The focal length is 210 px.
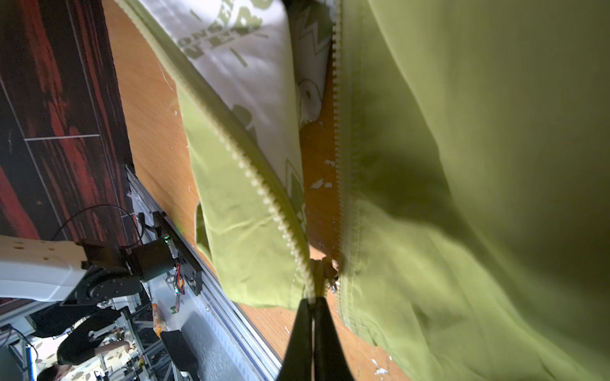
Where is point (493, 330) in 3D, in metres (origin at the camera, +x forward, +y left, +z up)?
(0.095, -0.081, -0.059)

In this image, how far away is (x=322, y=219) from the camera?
16.3 centimetres

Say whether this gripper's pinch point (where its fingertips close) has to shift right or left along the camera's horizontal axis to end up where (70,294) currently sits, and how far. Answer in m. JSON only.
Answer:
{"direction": "left", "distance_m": 0.312}

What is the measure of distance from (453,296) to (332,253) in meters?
0.08

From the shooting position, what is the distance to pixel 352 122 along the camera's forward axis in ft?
0.36

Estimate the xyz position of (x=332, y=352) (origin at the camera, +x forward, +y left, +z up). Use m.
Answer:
(0.063, -0.006, -0.045)

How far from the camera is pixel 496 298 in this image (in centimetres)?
9.2

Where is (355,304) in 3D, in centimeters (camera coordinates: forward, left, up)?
(14.9, -3.1, -7.6)

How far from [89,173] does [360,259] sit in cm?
70.6

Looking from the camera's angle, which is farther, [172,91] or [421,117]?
[172,91]

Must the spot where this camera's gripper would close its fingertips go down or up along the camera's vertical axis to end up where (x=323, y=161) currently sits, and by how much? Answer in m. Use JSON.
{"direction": "up", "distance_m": 0.069}

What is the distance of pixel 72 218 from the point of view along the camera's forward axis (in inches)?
21.03

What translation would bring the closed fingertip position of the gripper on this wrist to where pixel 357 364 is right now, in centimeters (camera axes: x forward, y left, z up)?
(8.3, -4.0, -8.8)

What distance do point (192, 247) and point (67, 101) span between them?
0.42 metres

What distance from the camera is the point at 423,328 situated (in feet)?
0.38

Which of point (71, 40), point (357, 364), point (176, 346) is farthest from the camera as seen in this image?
point (176, 346)

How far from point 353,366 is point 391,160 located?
0.17 m

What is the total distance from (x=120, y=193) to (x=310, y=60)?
72.1 centimetres

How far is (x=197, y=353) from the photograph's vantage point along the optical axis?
52.7 centimetres

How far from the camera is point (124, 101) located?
0.44 m

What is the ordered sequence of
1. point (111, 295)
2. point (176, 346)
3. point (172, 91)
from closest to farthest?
point (172, 91)
point (111, 295)
point (176, 346)

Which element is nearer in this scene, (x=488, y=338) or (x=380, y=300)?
(x=488, y=338)

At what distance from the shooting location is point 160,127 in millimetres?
349

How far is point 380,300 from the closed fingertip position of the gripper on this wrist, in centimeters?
6.3

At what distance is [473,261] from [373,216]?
1.85 inches

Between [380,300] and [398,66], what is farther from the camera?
[380,300]

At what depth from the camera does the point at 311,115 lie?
13.4cm
